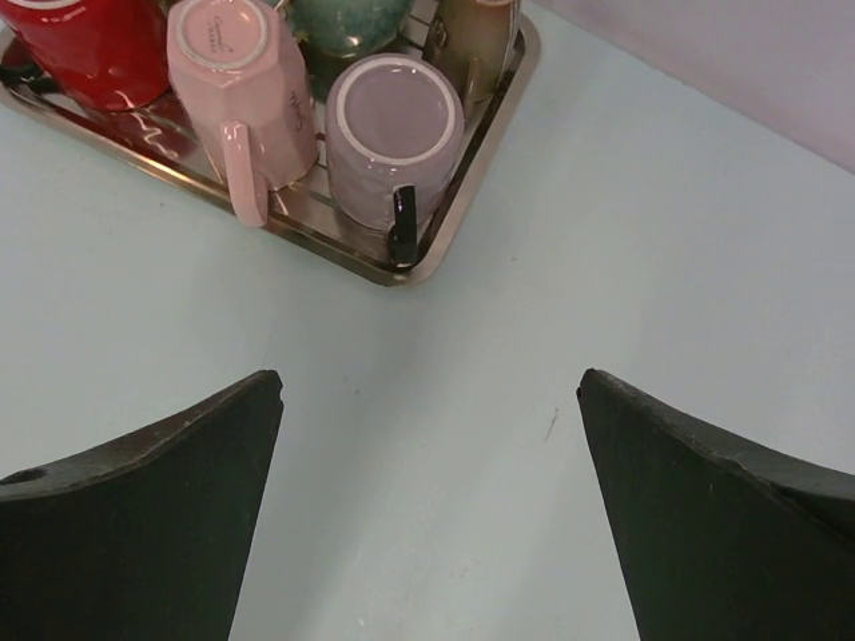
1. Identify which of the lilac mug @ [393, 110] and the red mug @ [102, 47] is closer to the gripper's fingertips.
lilac mug
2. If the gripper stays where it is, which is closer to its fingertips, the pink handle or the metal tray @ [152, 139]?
pink handle
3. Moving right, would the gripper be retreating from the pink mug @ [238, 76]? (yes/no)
Yes
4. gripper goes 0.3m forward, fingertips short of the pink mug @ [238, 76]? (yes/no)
No
